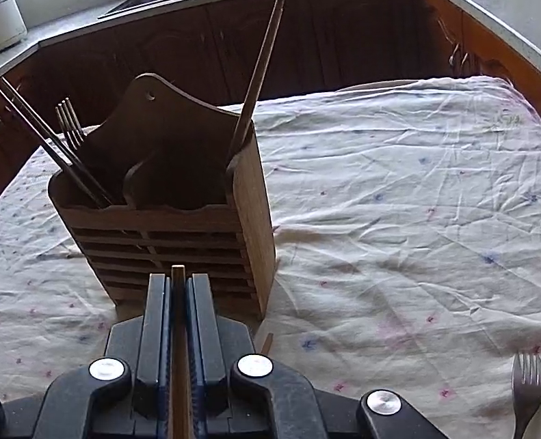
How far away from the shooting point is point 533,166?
1.324ft

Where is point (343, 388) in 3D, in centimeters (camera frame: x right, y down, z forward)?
(5.5, 11.7, 27.6)

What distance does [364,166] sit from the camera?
0.46 m

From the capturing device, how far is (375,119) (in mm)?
534

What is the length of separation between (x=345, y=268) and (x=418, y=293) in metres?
0.07

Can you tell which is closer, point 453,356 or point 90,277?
point 453,356

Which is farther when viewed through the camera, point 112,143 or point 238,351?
point 112,143

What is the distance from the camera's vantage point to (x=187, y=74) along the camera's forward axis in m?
1.45

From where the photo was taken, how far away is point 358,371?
11.21 inches

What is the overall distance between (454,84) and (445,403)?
465 millimetres

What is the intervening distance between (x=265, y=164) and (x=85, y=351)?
0.29 metres

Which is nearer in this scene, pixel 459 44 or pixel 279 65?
pixel 459 44

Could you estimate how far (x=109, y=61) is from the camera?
1422 mm

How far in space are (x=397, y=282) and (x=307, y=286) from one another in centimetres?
7.6

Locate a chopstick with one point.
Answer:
(182, 426)

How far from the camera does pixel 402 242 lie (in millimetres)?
370

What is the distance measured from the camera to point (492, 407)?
0.780 ft

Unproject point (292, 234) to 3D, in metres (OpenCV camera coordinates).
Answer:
(0.021, 0.014, 0.400)
